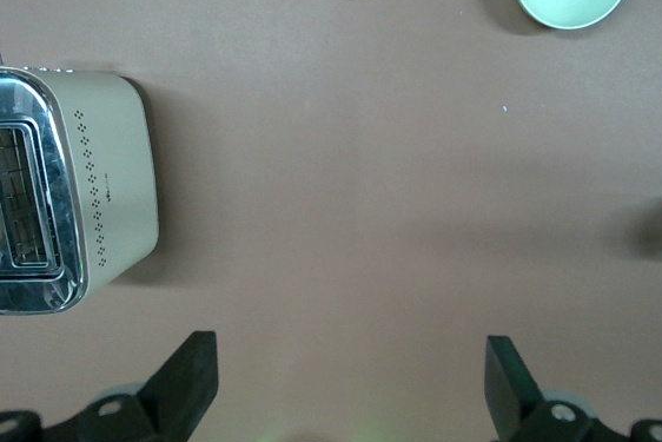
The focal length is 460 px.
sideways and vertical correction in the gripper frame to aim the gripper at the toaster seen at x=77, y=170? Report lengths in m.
It's 0.29 meters to the left and 0.05 meters up in the gripper's frame.

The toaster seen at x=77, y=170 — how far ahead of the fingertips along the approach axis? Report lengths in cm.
Still 29 centimeters.

